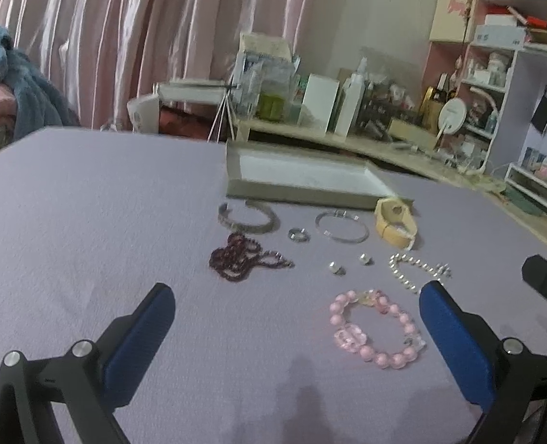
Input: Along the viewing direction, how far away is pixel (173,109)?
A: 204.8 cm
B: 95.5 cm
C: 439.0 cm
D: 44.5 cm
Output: B: 95.5 cm
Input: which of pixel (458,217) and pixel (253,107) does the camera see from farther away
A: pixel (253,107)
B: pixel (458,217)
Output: A: pixel (253,107)
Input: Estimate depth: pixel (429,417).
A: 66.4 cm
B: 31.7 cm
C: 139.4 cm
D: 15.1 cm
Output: D: 15.1 cm
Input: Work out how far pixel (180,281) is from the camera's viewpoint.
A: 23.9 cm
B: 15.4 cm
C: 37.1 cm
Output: A: 23.9 cm
